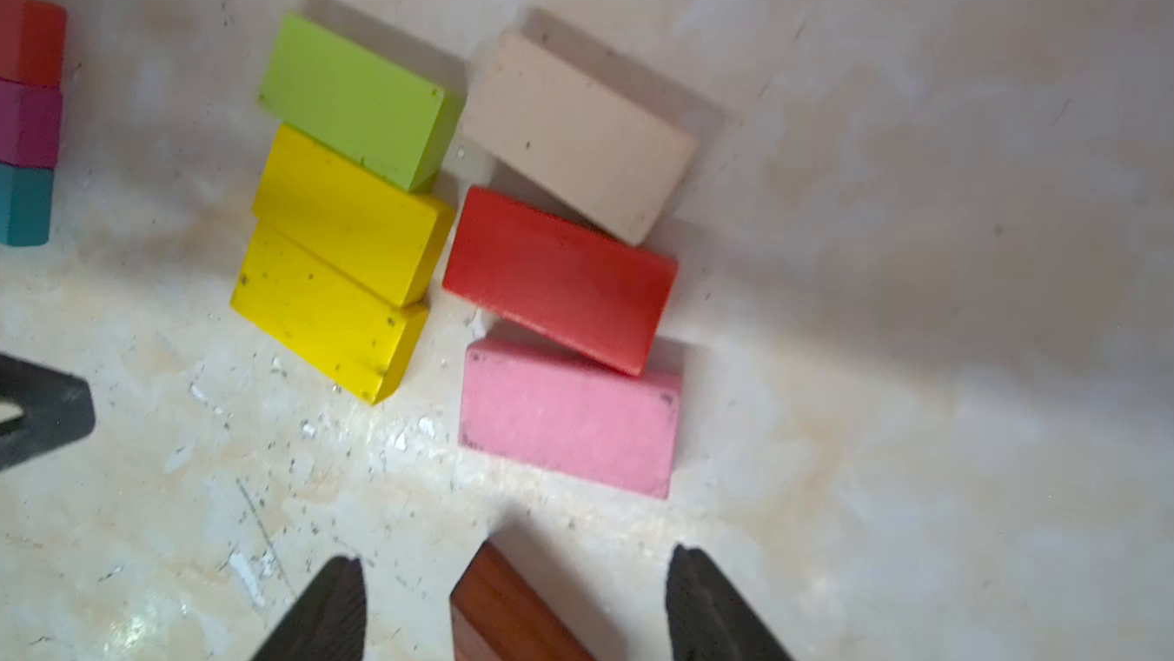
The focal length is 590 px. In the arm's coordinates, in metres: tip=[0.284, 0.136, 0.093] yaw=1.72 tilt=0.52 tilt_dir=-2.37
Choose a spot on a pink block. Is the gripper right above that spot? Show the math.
Pink block: pixel (547, 411)
Spot straight below the gripper: (596, 440)
Gap right in the picture ≈ -0.013 m
Gap up in the picture ≈ 0.006 m
Picture right, in the arm's axes = (cos(yaw), sin(yaw)) = (cos(1.72), sin(1.72)) = (-0.149, 0.989)
Picture up, in the arm's axes = (-sin(yaw), cos(yaw)) = (-0.989, -0.149)
Move = gap right × picture right + gap up × picture up = -0.013 × (-0.149, 0.989) + 0.006 × (-0.989, -0.149) = (-0.004, -0.014) m
New position = tip + move = (0.284, 0.136) + (-0.004, -0.014) = (0.280, 0.122) m
Length of the move = √((-0.004)² + (-0.014)²) = 0.015 m
Lined up (within 0.02 m)? 0.015 < 0.02, so yes
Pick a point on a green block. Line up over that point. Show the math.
Green block: pixel (339, 92)
Spot straight below the gripper: (596, 440)
Gap right in the picture ≈ -0.079 m
Gap up in the picture ≈ 0.092 m
Picture right, in the arm's axes = (cos(yaw), sin(yaw)) = (cos(1.72), sin(1.72)) = (-0.149, 0.989)
Picture up, in the arm's axes = (-sin(yaw), cos(yaw)) = (-0.989, -0.149)
Move = gap right × picture right + gap up × picture up = -0.079 × (-0.149, 0.989) + 0.092 × (-0.989, -0.149) = (-0.079, -0.092) m
New position = tip + move = (0.284, 0.136) + (-0.079, -0.092) = (0.205, 0.044) m
Length of the move = √((-0.079)² + (-0.092)²) = 0.121 m
Already lined up (within 0.02 m)? 0.121 ≥ 0.02, so no
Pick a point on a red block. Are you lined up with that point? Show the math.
Red block: pixel (565, 281)
Spot straight below the gripper: (596, 440)
Gap right in the picture ≈ -0.009 m
Gap up in the picture ≈ 0.041 m
Picture right, in the arm's axes = (cos(yaw), sin(yaw)) = (cos(1.72), sin(1.72)) = (-0.149, 0.989)
Picture up, in the arm's axes = (-sin(yaw), cos(yaw)) = (-0.989, -0.149)
Move = gap right × picture right + gap up × picture up = -0.009 × (-0.149, 0.989) + 0.041 × (-0.989, -0.149) = (-0.039, -0.015) m
New position = tip + move = (0.284, 0.136) + (-0.039, -0.015) = (0.245, 0.121) m
Length of the move = √((-0.039)² + (-0.015)²) = 0.042 m
Lined up (within 0.02 m)? 0.042 ≥ 0.02, so no
